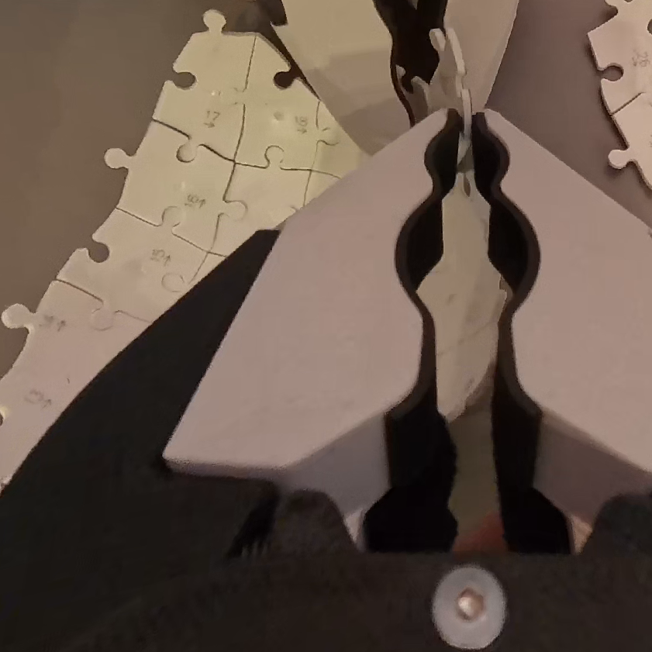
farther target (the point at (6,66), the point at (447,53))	the point at (6,66)
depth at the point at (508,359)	75 millimeters
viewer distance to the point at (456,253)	179 millimeters
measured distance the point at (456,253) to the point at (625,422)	117 millimeters
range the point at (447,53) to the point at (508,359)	97 millimeters
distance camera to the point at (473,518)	177 millimeters
